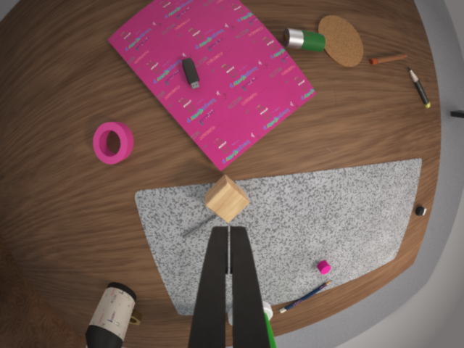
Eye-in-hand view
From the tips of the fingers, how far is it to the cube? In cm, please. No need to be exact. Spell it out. ten centimetres
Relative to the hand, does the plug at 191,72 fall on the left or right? left
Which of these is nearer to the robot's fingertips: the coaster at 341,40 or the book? the book
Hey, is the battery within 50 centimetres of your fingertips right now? yep
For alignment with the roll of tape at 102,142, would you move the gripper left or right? left
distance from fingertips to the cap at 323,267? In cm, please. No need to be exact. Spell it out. twenty-eight centimetres
